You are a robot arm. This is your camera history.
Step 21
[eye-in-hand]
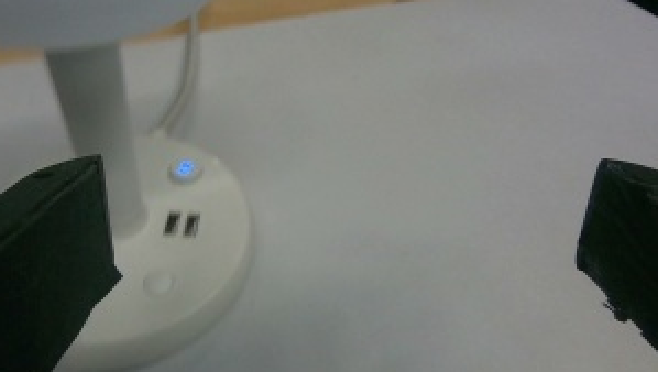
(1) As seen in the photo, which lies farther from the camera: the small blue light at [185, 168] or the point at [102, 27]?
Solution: small blue light at [185, 168]
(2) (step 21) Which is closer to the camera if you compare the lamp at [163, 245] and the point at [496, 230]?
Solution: lamp at [163, 245]
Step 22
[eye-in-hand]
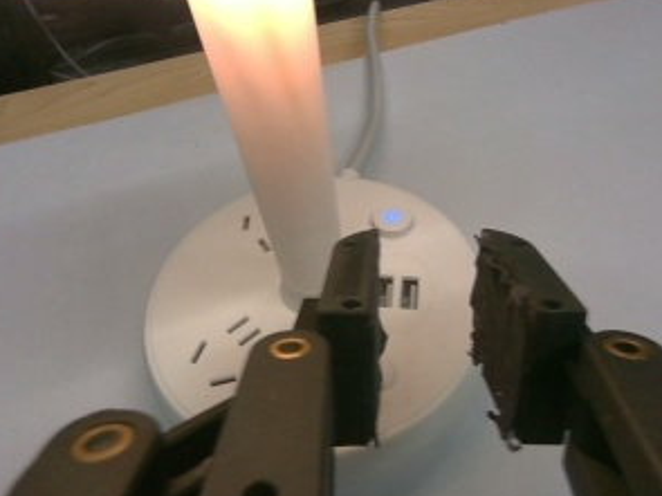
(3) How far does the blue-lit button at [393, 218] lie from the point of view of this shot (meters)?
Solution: 0.180
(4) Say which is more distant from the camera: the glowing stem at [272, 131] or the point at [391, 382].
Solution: point at [391, 382]
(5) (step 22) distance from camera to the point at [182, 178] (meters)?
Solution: 0.256
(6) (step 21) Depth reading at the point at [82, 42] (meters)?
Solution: 0.107
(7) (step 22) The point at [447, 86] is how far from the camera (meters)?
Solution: 0.291
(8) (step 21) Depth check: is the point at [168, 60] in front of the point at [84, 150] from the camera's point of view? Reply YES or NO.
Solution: NO
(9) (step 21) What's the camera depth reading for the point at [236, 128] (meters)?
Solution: 0.303
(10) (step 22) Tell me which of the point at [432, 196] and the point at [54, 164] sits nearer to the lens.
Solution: point at [432, 196]
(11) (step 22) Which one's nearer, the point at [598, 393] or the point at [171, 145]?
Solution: point at [598, 393]
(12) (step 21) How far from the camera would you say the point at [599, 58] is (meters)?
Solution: 0.455
